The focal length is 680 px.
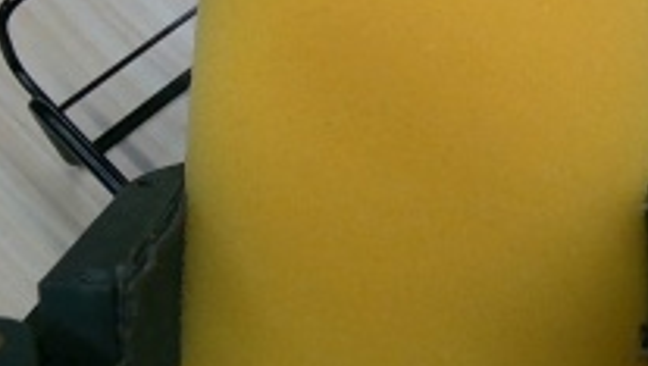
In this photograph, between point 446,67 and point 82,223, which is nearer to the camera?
point 446,67

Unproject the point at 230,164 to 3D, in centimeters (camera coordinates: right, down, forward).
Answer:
(-1.3, -0.3, 9.4)

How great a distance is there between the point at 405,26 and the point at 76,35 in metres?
0.170

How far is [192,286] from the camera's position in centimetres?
9.4

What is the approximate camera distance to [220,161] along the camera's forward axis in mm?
94

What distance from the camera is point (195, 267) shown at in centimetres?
9.4

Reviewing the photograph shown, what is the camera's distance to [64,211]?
0.209m

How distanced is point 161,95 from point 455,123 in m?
0.153

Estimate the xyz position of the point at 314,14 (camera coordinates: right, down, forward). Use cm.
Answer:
(-0.1, -2.3, 9.4)

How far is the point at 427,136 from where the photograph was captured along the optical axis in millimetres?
92

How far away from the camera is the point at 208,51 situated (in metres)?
0.096

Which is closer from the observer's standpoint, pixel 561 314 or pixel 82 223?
pixel 561 314

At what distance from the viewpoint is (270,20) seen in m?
0.094

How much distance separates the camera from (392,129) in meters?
0.093

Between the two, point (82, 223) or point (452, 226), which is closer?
point (452, 226)

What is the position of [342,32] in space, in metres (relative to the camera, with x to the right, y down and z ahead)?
(0.003, -0.021, 0.093)

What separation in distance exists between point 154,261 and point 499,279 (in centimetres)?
4.5

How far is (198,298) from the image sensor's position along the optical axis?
0.094 meters

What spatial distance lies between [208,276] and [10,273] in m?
0.131

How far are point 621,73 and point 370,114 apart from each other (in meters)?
0.035

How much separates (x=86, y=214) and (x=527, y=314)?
0.506 feet
